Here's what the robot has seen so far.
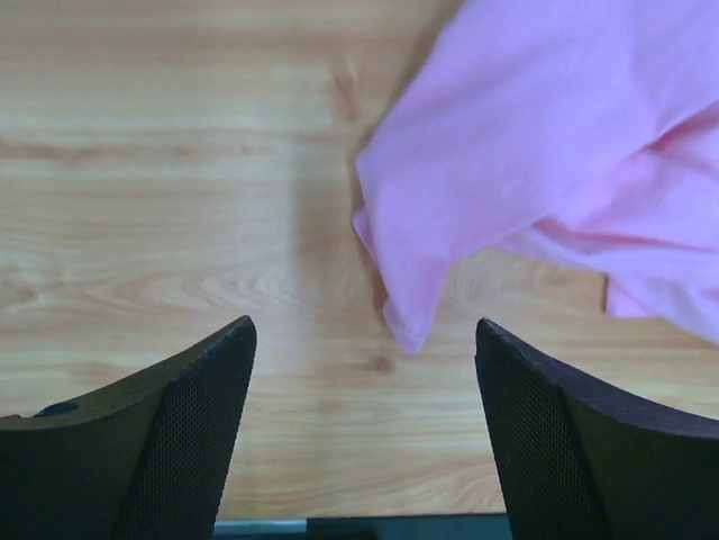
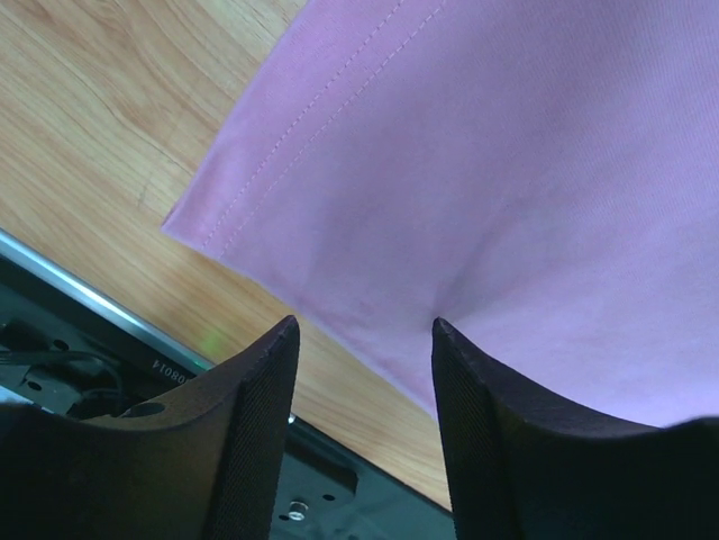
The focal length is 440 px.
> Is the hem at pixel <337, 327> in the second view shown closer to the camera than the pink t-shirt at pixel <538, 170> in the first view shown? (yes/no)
yes
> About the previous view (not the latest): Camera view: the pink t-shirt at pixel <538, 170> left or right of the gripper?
right
